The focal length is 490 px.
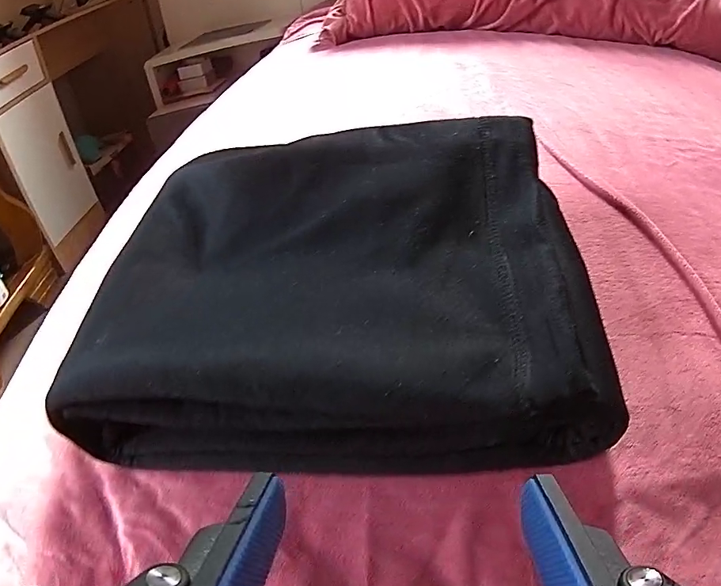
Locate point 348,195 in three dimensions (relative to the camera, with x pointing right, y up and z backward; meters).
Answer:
(-0.007, 0.053, -0.262)

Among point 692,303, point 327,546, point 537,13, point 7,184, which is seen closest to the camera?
point 327,546

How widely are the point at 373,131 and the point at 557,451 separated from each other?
0.681ft

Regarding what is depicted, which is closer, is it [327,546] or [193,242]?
[327,546]

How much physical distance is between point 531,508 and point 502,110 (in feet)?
1.651

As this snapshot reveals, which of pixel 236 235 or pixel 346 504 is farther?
pixel 236 235

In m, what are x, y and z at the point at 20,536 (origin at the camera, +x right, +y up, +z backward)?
(-0.202, -0.130, -0.205)

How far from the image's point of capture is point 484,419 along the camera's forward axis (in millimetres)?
165

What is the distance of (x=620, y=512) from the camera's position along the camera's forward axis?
17.1 centimetres

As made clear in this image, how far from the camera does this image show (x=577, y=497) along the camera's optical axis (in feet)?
0.589

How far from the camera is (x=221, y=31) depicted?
4.941 ft

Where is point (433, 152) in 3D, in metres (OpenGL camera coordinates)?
(0.039, 0.079, -0.262)

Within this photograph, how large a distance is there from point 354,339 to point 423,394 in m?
0.036

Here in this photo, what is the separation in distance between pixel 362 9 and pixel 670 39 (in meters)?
0.636

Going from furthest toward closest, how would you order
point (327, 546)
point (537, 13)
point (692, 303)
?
1. point (537, 13)
2. point (692, 303)
3. point (327, 546)

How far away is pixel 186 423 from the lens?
0.630 ft

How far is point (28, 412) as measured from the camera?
0.281 m

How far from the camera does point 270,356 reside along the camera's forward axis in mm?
183

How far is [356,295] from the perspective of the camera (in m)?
0.213

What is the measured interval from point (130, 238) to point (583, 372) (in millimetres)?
269

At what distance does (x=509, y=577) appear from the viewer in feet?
0.533

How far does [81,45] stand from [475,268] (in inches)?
73.76

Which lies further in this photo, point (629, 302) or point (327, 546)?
point (629, 302)
